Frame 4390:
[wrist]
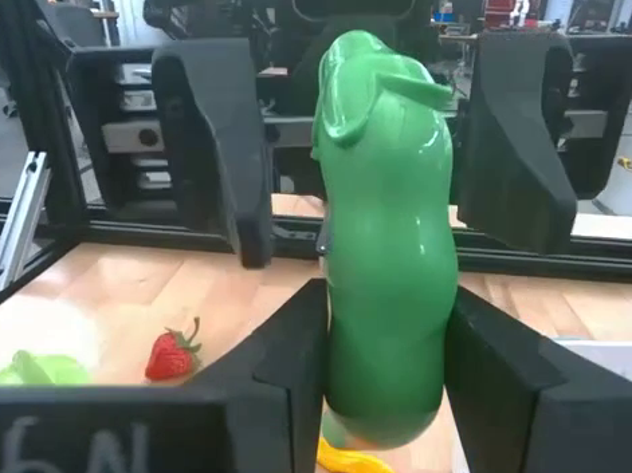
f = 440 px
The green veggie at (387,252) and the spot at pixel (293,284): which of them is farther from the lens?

The spot at pixel (293,284)

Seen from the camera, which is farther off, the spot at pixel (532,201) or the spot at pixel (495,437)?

The spot at pixel (532,201)

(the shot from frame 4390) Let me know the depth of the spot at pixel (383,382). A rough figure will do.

8 cm

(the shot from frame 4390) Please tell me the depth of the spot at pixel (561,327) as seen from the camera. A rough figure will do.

40 cm

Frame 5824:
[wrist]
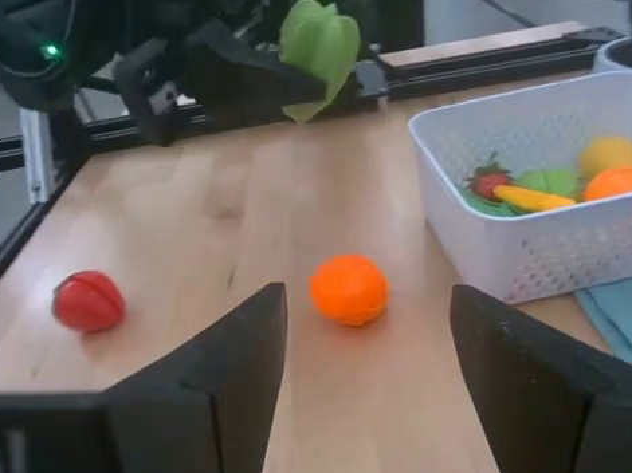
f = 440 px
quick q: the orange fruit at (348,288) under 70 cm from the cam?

Yep

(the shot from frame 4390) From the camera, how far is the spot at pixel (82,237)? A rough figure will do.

53 cm

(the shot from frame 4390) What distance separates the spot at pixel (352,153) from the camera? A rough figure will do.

8 cm

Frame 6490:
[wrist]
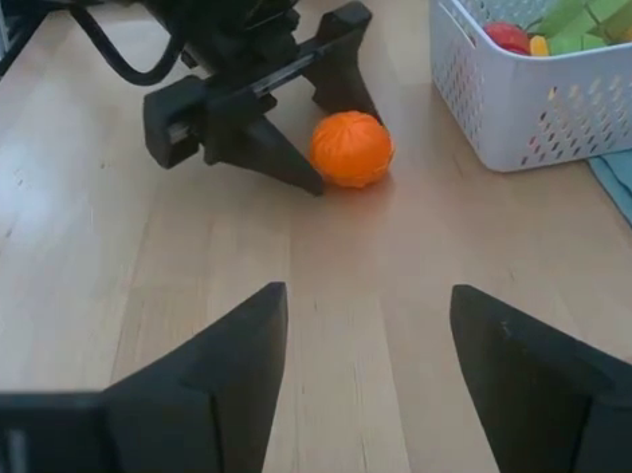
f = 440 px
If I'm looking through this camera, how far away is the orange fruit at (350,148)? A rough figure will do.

26 cm

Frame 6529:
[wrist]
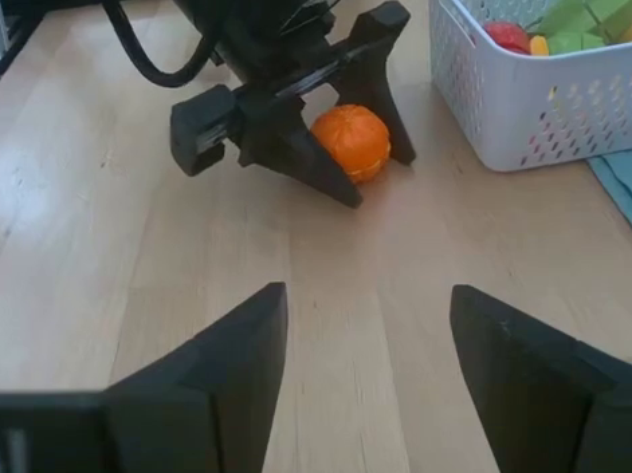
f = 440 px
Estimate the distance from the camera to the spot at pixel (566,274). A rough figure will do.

23 cm

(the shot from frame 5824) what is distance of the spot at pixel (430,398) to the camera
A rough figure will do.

25 cm

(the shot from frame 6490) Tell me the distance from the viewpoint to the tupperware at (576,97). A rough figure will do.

22 cm

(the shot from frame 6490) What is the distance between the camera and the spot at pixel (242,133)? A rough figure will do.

26 cm

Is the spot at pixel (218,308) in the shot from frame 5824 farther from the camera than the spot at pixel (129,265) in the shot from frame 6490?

Yep

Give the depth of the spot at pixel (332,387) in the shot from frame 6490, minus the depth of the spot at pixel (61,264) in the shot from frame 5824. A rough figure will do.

-21 cm

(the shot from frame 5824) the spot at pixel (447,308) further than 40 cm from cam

Nope

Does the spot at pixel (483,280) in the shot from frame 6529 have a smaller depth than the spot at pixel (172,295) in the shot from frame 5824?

Yep

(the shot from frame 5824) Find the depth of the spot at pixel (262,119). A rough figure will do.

58 cm

